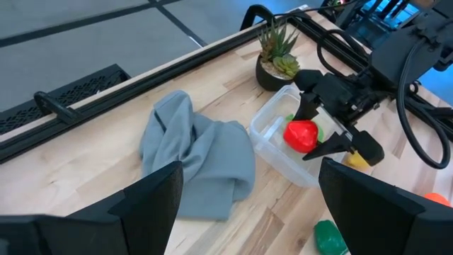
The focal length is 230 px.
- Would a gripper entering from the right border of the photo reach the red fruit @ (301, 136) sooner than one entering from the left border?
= yes
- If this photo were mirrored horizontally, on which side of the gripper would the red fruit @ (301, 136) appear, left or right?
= left
